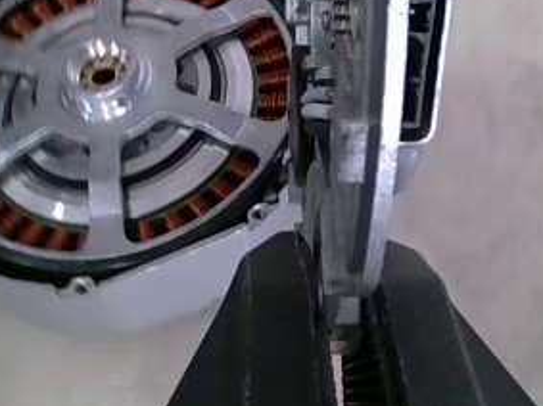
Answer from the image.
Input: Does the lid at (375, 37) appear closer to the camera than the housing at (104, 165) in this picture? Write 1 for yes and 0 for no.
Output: 1
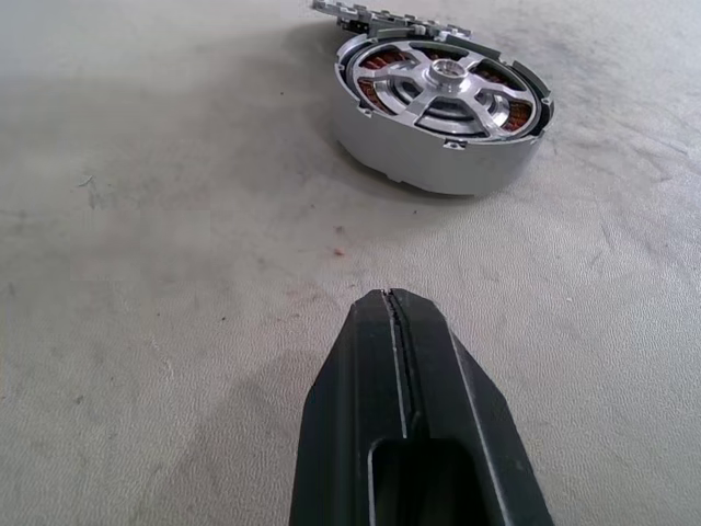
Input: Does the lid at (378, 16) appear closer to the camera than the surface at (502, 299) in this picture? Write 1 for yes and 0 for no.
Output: 0
